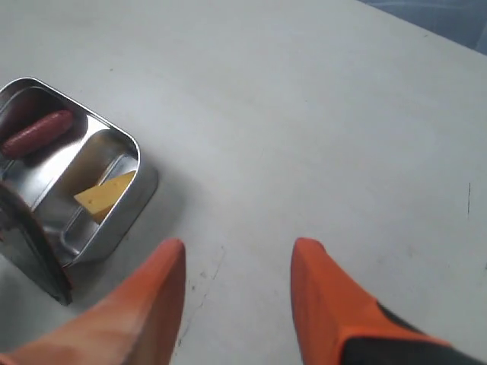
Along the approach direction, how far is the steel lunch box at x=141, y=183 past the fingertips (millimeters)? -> About 257 mm
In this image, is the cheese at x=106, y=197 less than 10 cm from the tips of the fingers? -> No
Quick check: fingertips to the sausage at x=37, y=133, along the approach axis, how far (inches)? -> About 13.1 in
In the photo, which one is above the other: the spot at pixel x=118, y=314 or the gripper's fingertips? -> The gripper's fingertips
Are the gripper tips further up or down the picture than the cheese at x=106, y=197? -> Down
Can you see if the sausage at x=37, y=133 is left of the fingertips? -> Yes
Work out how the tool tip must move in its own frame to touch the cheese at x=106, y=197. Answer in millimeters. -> 134 mm left, 89 mm down and 246 mm forward
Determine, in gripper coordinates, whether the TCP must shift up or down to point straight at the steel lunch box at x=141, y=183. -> Down
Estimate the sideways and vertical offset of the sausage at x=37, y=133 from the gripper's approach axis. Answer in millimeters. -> 236 mm left and 46 mm down
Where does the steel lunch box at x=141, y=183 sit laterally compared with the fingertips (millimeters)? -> 101 mm left
